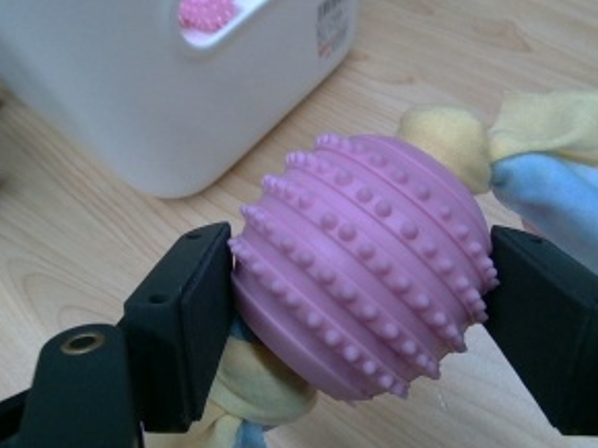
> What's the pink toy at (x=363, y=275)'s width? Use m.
That'd be about 0.048 m.
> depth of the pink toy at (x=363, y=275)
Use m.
Estimated at 0.078 m.
